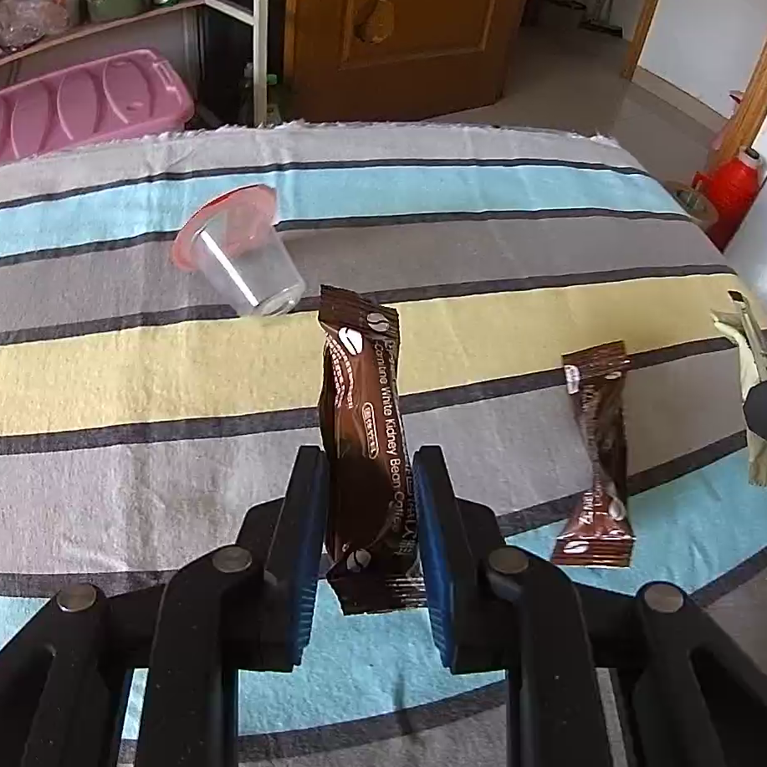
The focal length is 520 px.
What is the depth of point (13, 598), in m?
0.114
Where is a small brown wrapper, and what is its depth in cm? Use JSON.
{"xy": [599, 537], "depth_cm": 14.0}
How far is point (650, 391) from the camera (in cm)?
19.6
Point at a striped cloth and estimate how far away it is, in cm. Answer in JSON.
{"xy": [4, 405], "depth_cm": 15.7}
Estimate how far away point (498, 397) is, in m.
0.188
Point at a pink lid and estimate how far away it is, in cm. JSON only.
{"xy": [246, 208], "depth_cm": 18.7}
